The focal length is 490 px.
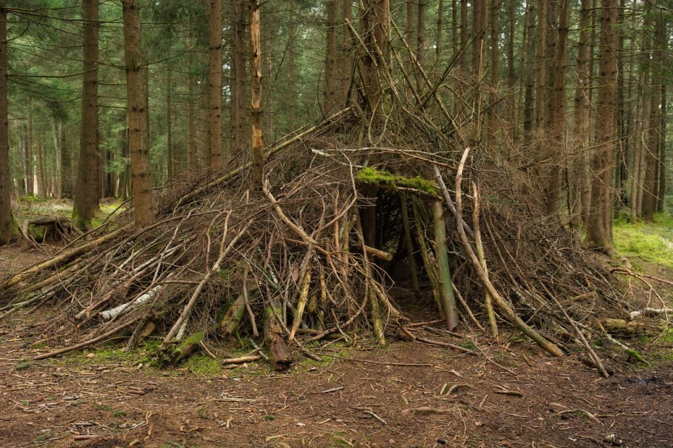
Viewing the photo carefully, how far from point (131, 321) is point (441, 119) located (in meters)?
5.54

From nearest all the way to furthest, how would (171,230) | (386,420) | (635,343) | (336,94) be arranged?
1. (386,420)
2. (635,343)
3. (171,230)
4. (336,94)

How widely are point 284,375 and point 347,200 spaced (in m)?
2.45

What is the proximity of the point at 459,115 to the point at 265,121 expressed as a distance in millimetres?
12086

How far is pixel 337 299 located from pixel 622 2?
16598 millimetres

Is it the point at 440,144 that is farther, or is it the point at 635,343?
the point at 440,144

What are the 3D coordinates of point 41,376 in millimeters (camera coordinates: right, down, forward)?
(-2535, 1308, 4238)

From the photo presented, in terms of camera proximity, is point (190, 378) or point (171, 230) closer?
point (190, 378)

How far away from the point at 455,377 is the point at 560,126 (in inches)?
261

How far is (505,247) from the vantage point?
610 cm

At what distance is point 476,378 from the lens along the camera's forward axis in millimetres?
4434

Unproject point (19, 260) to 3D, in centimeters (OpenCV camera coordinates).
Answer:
(-549, 63, 854)

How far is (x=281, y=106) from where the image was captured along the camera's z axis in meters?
19.3

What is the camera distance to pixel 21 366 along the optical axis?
14.4 feet

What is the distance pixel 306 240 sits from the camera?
17.6ft

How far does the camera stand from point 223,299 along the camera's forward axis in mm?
5434

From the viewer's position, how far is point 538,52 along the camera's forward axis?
43.4 feet

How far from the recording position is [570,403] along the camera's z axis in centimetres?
402

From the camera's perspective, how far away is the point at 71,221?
36.2ft

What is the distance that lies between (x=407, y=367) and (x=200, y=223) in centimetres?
330

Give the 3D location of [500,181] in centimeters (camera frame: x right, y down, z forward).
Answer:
(233, -60, 700)

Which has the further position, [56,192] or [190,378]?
[56,192]

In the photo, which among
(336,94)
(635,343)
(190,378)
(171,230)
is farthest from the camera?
(336,94)
